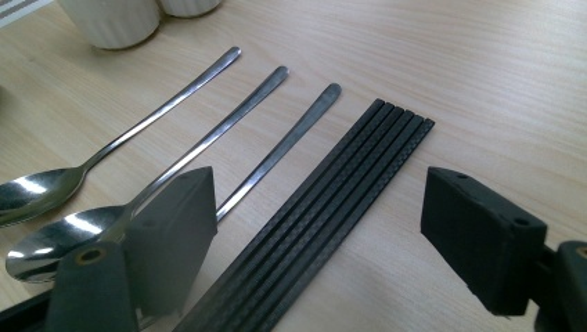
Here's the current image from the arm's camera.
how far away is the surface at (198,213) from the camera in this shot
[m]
0.085 m.
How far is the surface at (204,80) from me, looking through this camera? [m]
0.214 m.
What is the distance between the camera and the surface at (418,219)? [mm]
150 mm.
